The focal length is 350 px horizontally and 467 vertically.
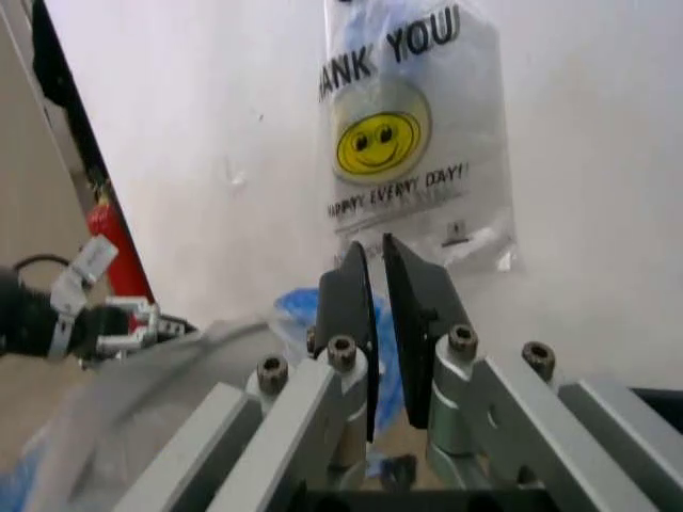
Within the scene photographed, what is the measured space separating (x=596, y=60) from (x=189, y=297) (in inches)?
34.31

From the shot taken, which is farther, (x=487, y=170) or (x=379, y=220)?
(x=379, y=220)

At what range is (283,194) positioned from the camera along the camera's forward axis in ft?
2.095

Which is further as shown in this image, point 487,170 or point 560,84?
point 487,170

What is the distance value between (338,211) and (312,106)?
0.467 ft

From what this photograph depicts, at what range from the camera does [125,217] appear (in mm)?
911

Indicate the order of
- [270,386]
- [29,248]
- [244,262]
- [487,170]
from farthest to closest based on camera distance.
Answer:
[29,248]
[244,262]
[487,170]
[270,386]

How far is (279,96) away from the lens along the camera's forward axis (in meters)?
0.581

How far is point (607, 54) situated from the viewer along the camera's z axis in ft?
1.210

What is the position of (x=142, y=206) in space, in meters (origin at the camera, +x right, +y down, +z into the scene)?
(-0.492, -0.100, 0.858)

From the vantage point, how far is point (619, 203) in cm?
40.3

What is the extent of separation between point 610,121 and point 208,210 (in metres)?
0.696

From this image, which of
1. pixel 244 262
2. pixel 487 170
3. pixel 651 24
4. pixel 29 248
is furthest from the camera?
pixel 29 248

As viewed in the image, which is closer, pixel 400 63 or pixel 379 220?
pixel 400 63

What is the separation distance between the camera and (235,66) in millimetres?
605

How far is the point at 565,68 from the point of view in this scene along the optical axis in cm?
39.0

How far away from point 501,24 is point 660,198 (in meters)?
0.233

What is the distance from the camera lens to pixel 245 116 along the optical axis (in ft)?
2.057

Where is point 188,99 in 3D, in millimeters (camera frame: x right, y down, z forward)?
(-298, -238, 680)

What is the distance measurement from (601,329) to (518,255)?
12.6 centimetres

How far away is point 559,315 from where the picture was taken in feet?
1.553

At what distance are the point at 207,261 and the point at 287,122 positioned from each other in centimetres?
35.8

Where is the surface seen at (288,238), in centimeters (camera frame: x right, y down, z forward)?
(-9.6, -3.0, 66.6)
